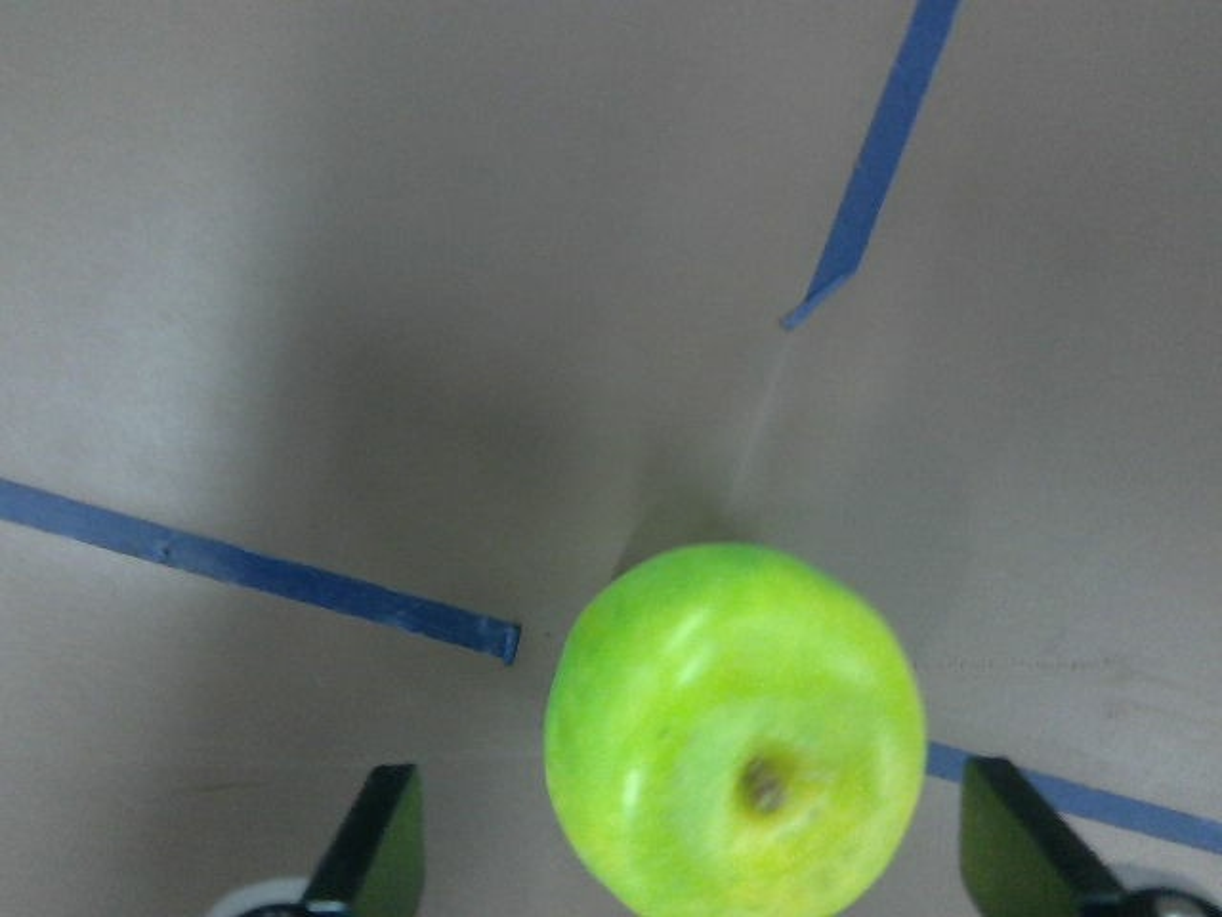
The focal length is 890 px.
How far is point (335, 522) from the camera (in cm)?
22.3
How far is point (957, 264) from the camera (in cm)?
22.0
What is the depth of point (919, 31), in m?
0.21
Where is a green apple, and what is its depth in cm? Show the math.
Position in the image: (736, 717)
Opposite edges: (545, 730), (923, 730)
Span in the image = 923 - 545 = 378 px
Actual span ≈ 8.0 cm
Depth = focal length × actual span / span in the image = 890 × 8.0 / 378 = 18.8 cm
